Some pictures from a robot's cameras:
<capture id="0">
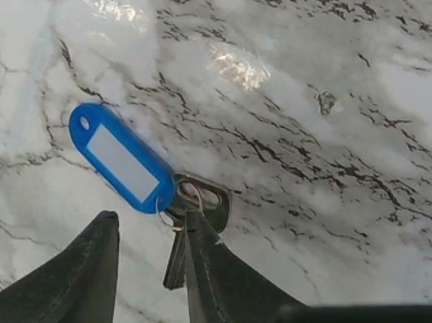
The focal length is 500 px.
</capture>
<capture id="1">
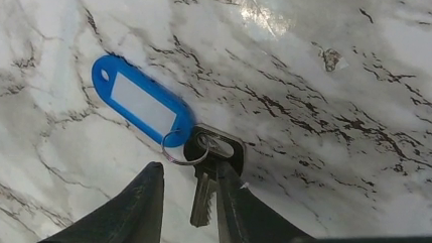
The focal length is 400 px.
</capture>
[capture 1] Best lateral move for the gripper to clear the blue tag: right.
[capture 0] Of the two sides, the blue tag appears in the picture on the left.
